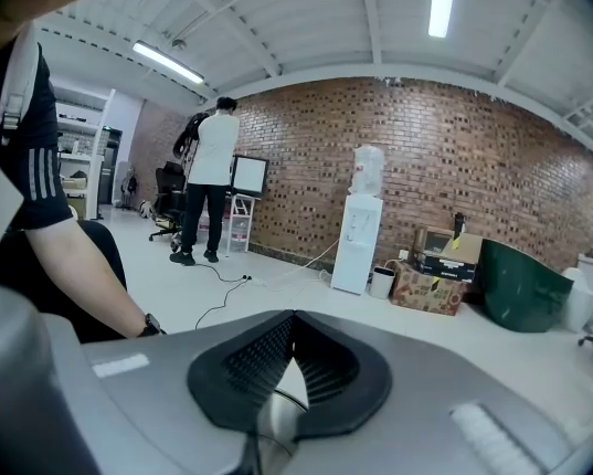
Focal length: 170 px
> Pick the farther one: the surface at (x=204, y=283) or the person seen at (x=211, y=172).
It's the person seen at (x=211, y=172).
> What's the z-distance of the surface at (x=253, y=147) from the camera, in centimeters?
The depth is 208.1 cm.
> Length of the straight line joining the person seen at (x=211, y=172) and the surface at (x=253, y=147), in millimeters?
I'd say 1007 mm.
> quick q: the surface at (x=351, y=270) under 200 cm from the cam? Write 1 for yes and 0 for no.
1
